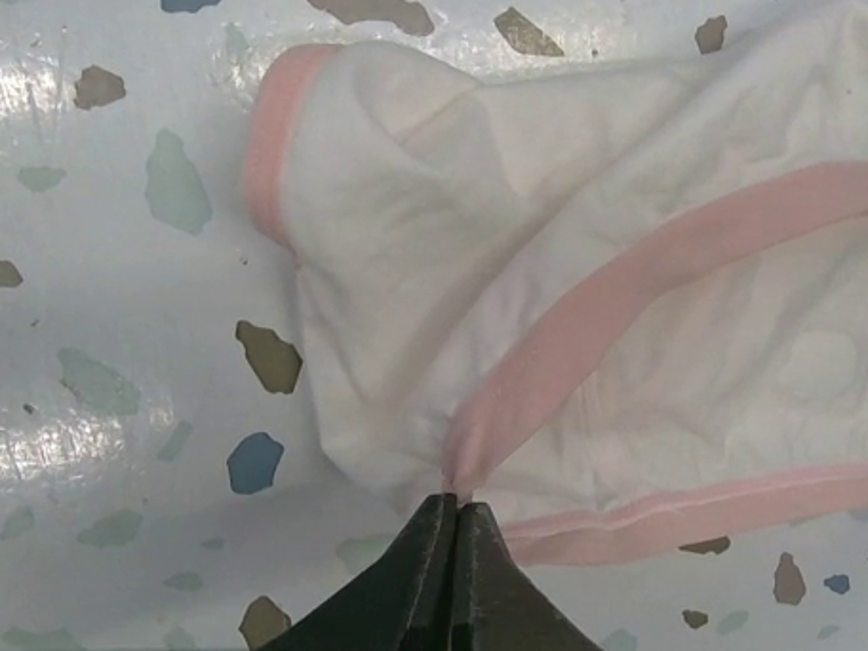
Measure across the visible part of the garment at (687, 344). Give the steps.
Physical span ≈ 12.8 cm
Edge pixels: (663, 62), (704, 540)
Apparent span = √((704 - 663)² + (540 - 62)²) = 480 px
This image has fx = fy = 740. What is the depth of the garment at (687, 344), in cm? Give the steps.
Distance from the camera = focal length × physical span / apparent span = 740 × 12.8 / 480 = 19.7 cm
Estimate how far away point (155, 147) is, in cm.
15.4
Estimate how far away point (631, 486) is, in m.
0.203
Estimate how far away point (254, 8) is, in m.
0.154
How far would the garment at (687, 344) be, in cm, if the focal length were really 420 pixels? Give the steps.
Distance from the camera = focal length × physical span / apparent span = 420 × 12.8 / 480 = 11.2 cm
